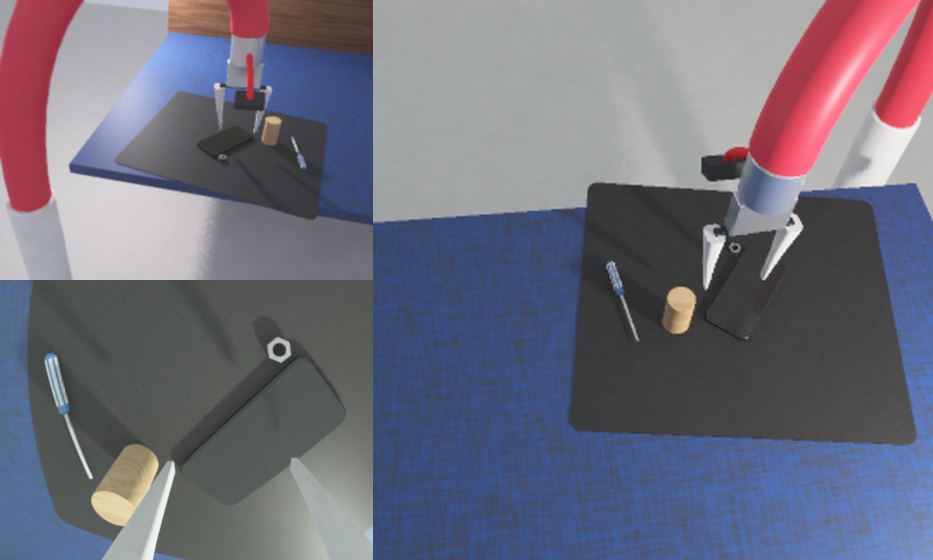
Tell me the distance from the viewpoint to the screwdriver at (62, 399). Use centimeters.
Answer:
18.2 cm
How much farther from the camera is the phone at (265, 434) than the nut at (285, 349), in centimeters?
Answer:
2.6 cm
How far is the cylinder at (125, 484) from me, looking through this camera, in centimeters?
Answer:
15.2 cm
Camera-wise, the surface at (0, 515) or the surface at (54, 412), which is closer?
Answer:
the surface at (54, 412)
